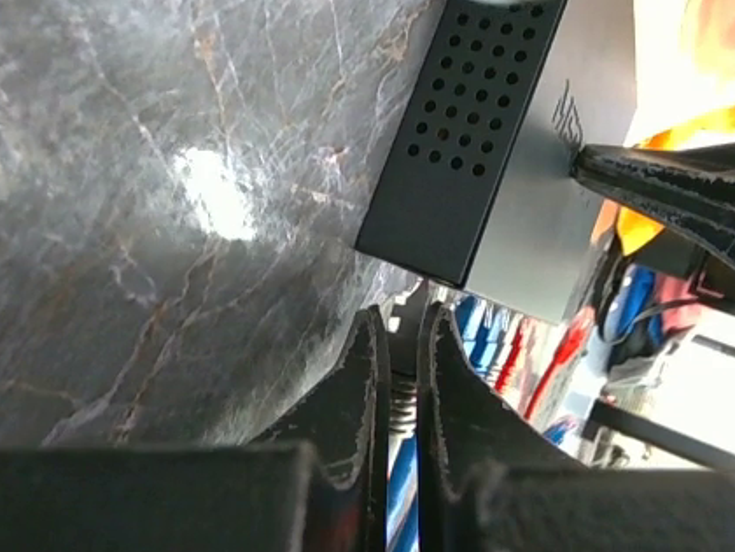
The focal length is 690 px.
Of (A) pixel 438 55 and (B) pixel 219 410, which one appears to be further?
(A) pixel 438 55

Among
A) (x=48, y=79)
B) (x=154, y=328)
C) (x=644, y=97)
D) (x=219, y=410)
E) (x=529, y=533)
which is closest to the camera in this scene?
(x=529, y=533)

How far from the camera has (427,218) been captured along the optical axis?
13.9cm

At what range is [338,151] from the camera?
126 mm

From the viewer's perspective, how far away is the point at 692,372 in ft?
14.067

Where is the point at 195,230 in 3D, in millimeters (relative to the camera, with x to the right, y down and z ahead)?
(-24, -7, 99)

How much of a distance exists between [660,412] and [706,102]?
4.464 meters

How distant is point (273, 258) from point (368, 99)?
3.6cm

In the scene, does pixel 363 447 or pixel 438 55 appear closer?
pixel 363 447

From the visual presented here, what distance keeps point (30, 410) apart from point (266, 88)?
5.3 centimetres

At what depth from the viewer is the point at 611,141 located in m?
0.243

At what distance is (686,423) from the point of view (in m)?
4.249

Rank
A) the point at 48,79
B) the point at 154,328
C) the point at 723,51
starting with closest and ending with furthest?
the point at 48,79 < the point at 154,328 < the point at 723,51

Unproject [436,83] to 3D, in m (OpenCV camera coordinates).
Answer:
(0.015, -0.041, 0.142)

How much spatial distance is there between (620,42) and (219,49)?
14.9 centimetres

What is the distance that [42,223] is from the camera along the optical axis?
0.076m

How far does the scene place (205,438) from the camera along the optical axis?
12.1 centimetres

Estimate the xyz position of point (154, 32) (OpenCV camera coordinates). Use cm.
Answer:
(-2.5, -2.8, 8.0)

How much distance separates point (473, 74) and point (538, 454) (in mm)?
87

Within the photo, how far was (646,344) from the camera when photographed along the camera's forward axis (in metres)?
1.036

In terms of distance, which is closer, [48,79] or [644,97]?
[48,79]

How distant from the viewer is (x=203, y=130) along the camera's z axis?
9.3cm
